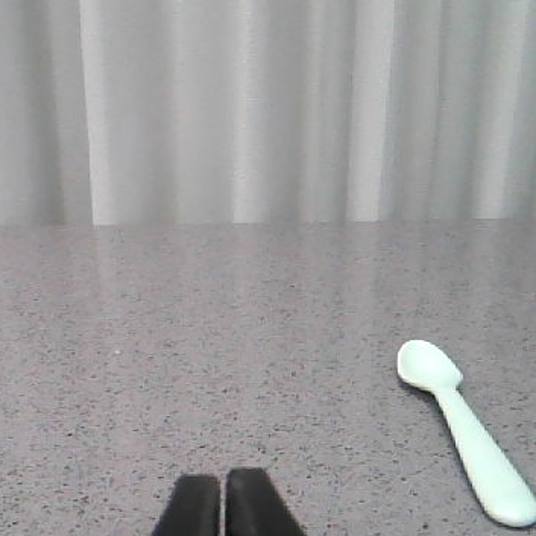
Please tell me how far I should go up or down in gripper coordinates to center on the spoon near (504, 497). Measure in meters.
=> down 0.104 meters
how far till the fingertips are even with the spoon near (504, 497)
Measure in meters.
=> 0.160 meters
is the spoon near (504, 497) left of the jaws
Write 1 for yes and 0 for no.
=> 0
